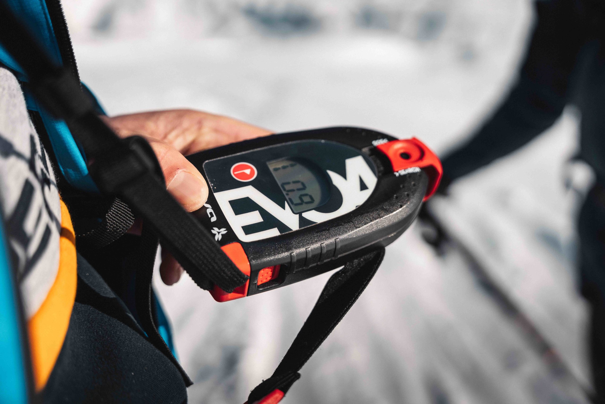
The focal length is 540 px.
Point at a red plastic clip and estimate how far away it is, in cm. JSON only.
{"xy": [413, 160], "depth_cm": 25.3}
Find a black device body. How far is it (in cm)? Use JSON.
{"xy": [309, 234], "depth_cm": 21.7}
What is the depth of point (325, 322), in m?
0.212
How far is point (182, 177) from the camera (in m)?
0.211
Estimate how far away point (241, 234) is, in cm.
21.3
